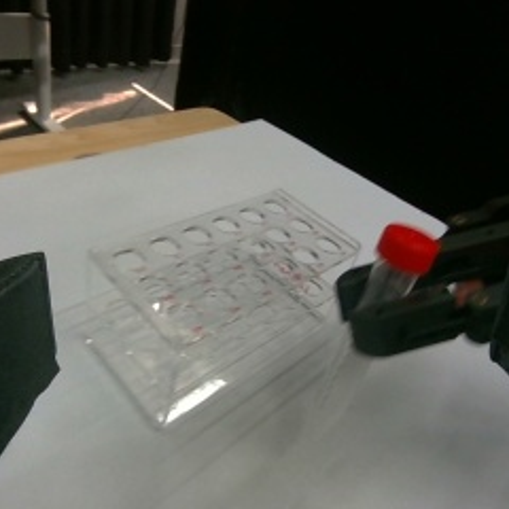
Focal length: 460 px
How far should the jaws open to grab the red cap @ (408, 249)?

around 19mm

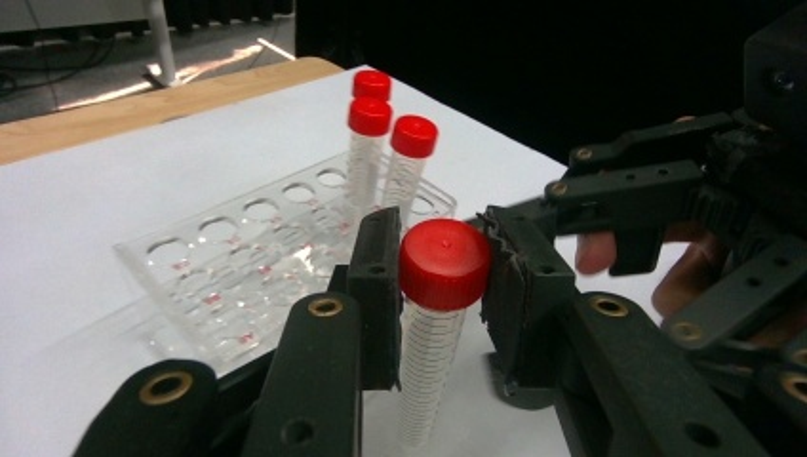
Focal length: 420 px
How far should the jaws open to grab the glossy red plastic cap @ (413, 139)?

around 19mm

